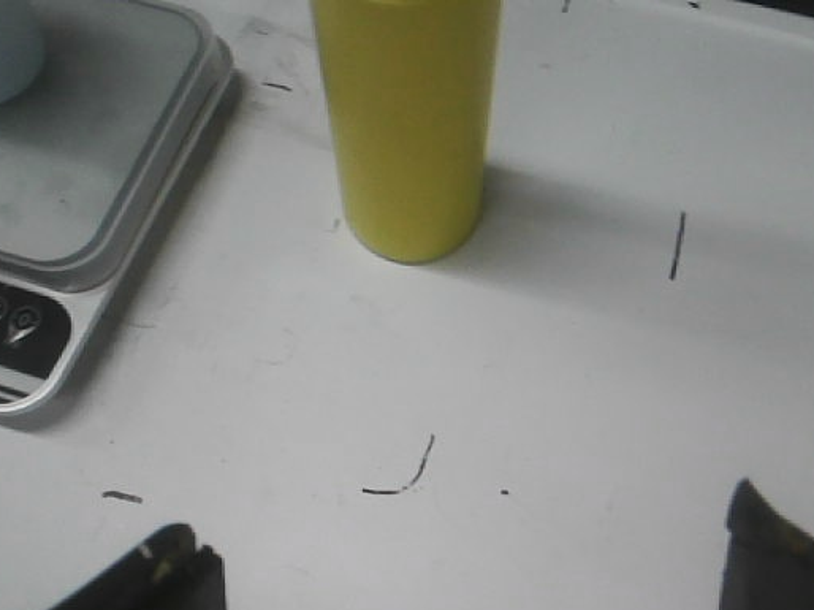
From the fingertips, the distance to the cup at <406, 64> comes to 180 mm.
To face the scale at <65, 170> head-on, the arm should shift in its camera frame up.
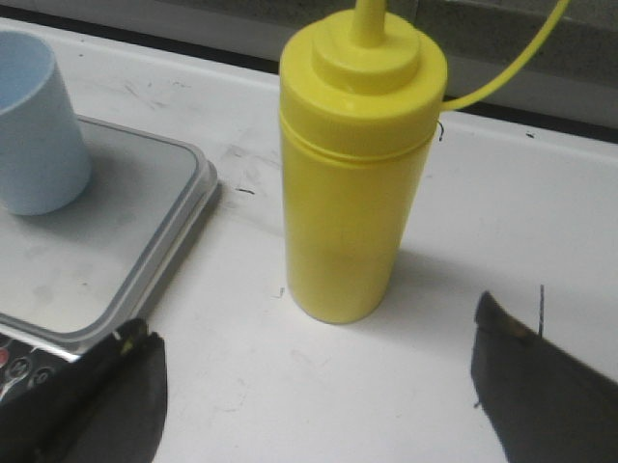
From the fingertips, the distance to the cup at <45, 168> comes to 208 mm.
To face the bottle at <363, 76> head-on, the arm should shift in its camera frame up.
